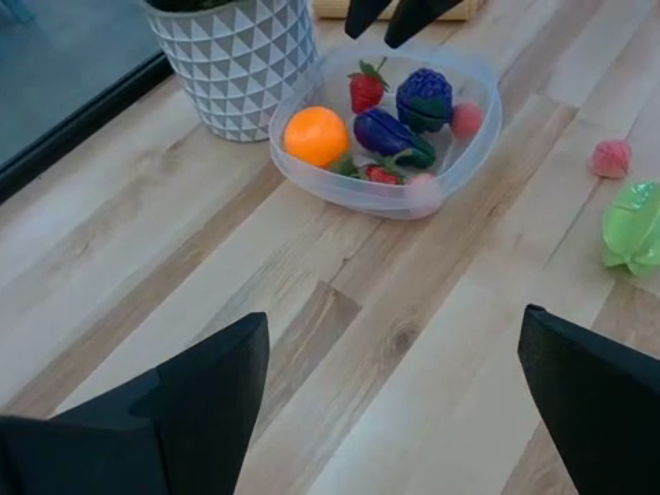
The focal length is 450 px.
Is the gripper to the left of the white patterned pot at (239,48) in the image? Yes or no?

no

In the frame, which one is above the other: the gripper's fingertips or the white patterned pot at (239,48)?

the white patterned pot at (239,48)

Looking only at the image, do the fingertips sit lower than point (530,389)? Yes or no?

no

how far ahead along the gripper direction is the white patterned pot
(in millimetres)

282 mm

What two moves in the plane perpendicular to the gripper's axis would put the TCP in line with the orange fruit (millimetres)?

left by 37 mm, up by 26 mm

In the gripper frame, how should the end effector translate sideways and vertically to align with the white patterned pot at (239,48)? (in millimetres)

left by 96 mm, up by 86 mm

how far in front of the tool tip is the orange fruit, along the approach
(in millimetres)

260 mm

